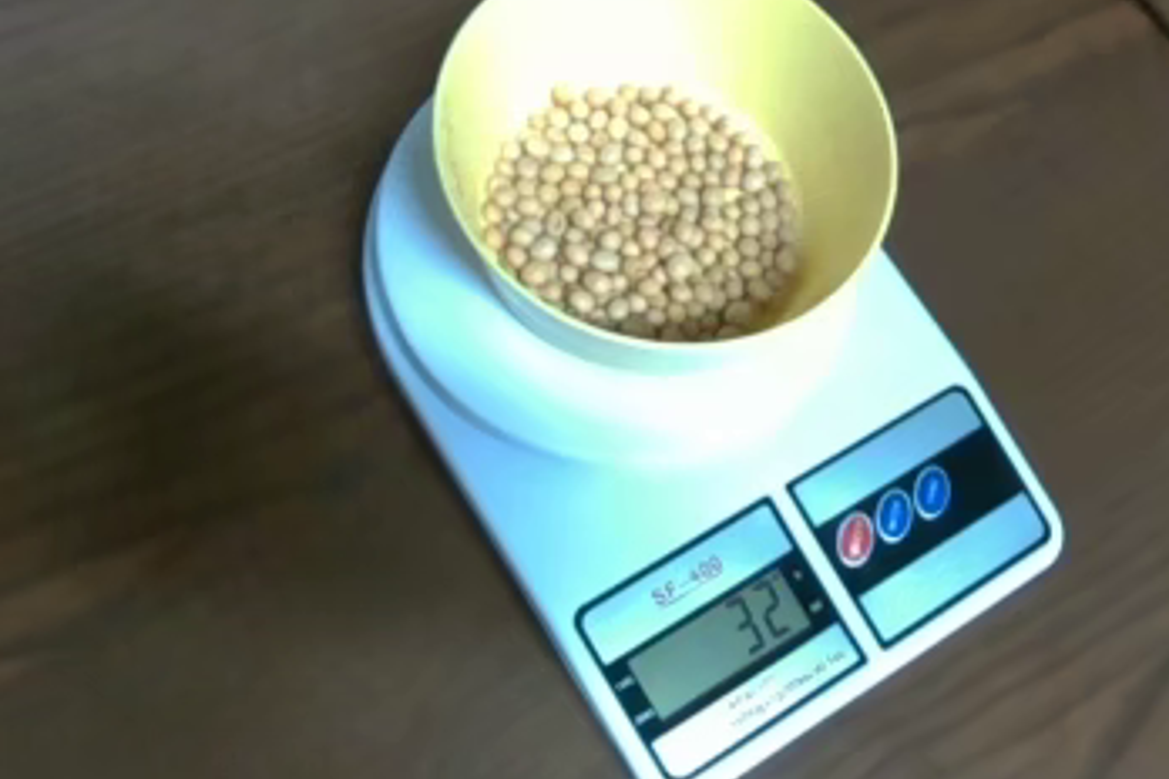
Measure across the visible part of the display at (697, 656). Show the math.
Real size ≈ 5.1 cm
Endpoints: (643, 691), (793, 595)
Size in pixels = √((793 - 643)² + (691 - 595)²) = 178 px
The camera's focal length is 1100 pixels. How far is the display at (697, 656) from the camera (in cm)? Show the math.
Depth = focal length · real size / size in pixels = 1100 · 5.1 / 178 = 31.5 cm
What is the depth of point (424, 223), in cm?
30.3
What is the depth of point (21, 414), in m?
0.319
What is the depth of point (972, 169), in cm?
38.5
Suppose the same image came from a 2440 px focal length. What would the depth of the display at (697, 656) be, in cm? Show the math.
Depth = focal length · real size / size in pixels = 2440 · 5.1 / 178 = 69.9 cm
